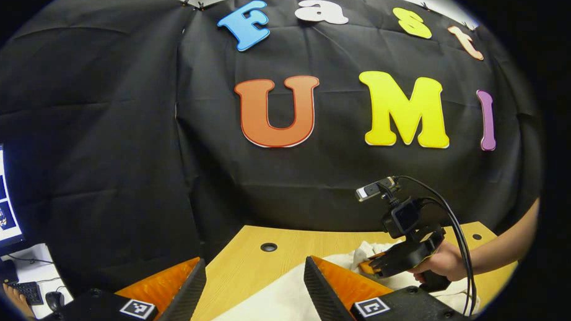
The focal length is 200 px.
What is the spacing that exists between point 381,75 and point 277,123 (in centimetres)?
43.7

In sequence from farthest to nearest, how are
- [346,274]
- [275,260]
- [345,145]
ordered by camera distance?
[345,145] → [275,260] → [346,274]

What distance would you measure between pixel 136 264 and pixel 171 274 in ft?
2.490

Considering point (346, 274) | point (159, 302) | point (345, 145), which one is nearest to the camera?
point (159, 302)

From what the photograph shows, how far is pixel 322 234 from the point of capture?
64.2 centimetres

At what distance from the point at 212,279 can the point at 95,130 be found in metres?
0.669

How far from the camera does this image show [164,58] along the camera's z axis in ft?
2.017

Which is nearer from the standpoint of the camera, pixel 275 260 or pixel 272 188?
pixel 275 260

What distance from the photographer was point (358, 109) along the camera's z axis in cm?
62.5

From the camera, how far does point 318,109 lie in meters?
0.663

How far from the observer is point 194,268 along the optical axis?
0.110 metres

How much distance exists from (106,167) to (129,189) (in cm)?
12.9

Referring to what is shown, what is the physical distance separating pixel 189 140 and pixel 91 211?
500mm

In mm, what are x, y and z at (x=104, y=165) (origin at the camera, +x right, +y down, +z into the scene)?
(-609, 0, 469)

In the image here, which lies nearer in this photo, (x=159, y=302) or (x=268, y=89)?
(x=159, y=302)

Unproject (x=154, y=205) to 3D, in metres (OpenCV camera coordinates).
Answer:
(-0.488, 0.183, 0.608)

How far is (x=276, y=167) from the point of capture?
704mm

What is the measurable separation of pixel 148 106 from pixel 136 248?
0.630 m

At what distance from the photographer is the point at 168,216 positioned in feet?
2.121

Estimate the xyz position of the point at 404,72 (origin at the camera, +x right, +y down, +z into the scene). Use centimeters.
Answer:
(45.0, -37.4, 56.6)

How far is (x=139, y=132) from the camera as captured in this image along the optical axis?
0.572 m

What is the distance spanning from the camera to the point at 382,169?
623mm
